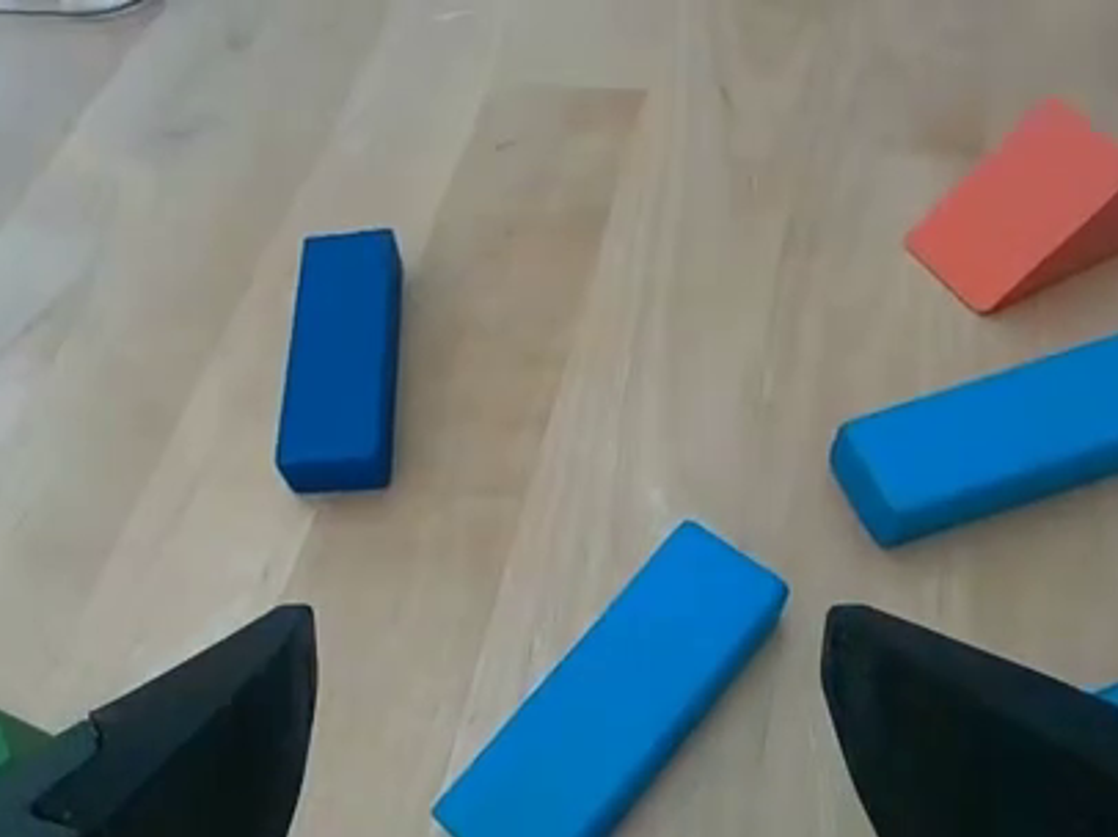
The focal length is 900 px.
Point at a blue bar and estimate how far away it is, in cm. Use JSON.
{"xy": [612, 719], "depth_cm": 16.1}
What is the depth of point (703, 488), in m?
0.197
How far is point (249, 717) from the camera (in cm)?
8.4
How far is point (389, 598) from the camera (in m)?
0.196
